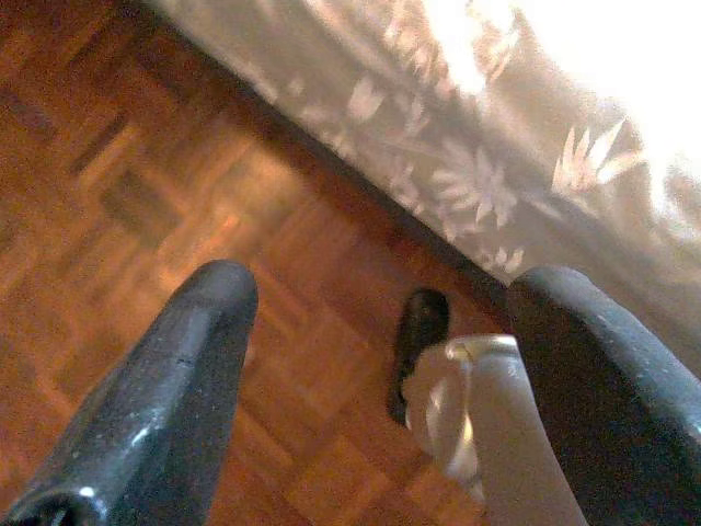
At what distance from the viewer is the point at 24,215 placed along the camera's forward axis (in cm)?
64.1

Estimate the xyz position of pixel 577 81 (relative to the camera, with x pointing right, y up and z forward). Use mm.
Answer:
(142, 112, 265)

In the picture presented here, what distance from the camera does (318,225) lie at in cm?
65.8

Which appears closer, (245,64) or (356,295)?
(245,64)

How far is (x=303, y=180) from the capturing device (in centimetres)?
66.1

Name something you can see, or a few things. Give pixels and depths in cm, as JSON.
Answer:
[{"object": "parquet floor", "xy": [141, 196], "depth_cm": 65.0}]

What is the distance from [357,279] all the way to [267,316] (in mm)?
143

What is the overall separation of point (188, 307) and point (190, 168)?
0.633 metres

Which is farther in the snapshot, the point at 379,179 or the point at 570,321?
the point at 379,179

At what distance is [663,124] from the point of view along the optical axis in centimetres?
25.8

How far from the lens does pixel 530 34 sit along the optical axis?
0.870 ft

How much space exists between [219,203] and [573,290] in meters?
0.623

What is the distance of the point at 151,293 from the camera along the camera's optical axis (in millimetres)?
642

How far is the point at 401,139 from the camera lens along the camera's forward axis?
0.400 m

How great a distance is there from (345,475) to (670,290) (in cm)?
49.7

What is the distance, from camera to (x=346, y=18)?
0.319 m

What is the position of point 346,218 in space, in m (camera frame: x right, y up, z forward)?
(-0.002, 0.068, 0.661)

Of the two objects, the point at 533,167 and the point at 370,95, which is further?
the point at 370,95
